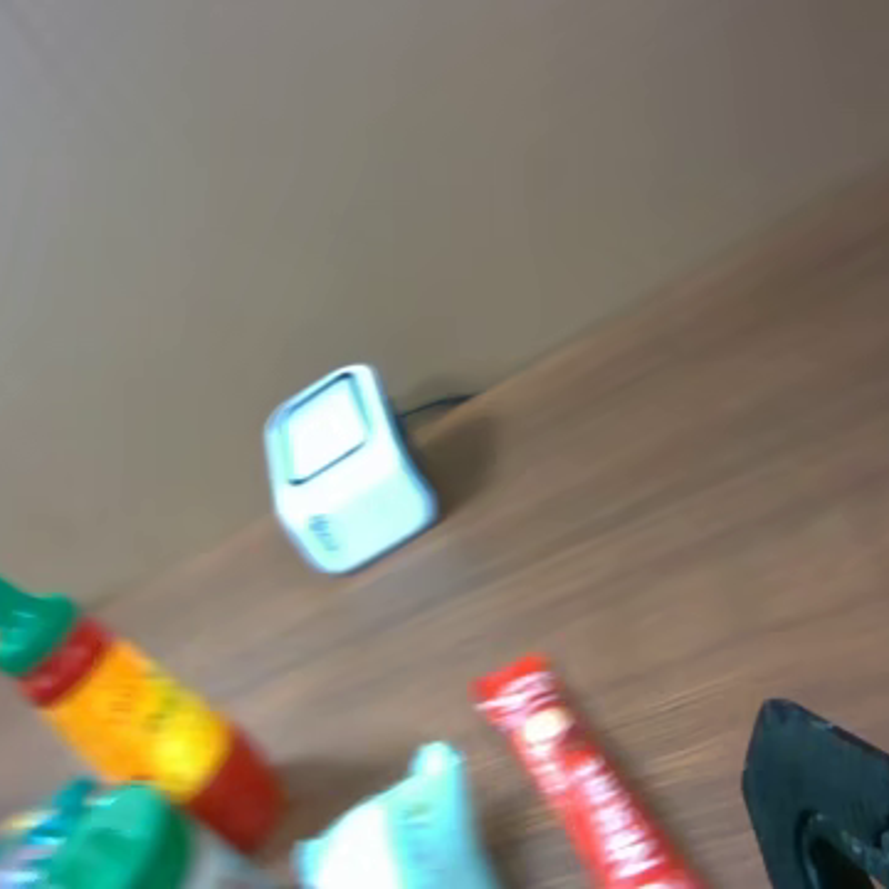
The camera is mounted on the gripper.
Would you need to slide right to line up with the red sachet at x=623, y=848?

yes

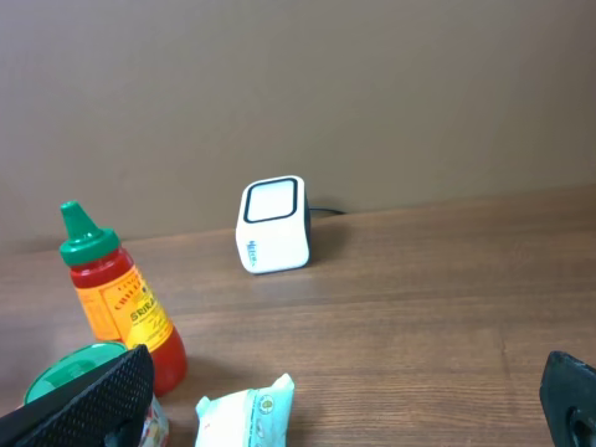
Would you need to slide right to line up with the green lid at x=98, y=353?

no

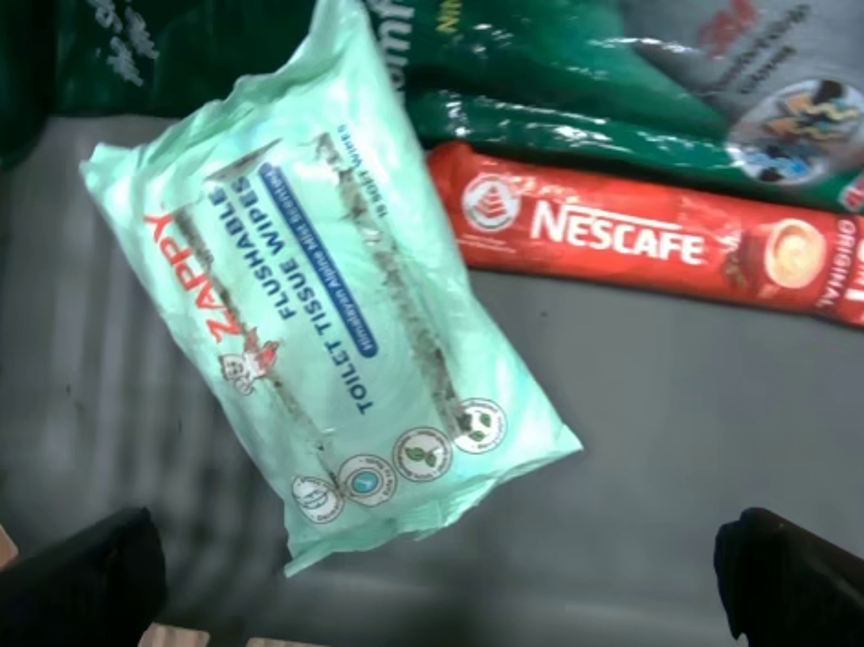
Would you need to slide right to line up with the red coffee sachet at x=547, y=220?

yes

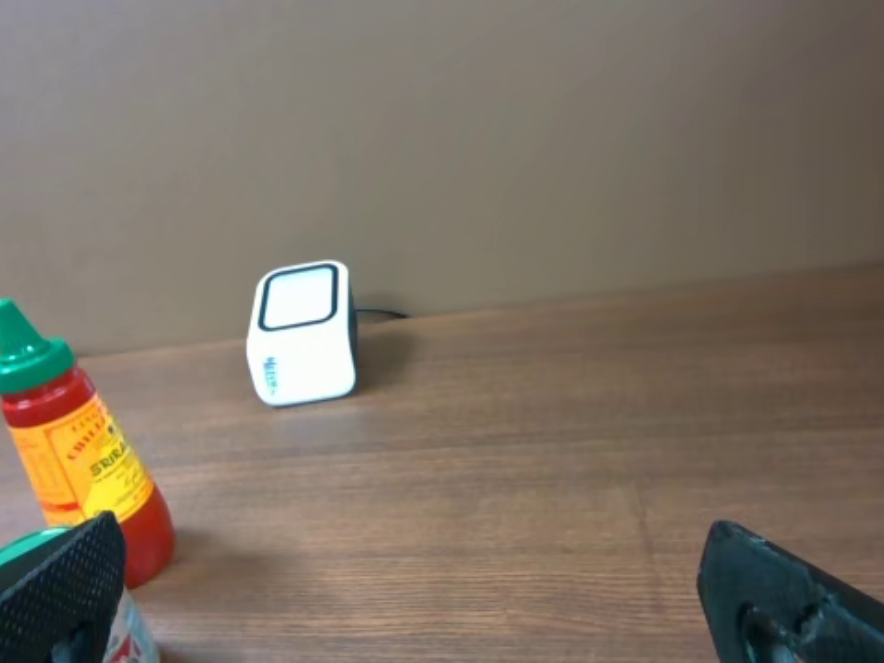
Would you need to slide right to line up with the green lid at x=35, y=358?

no

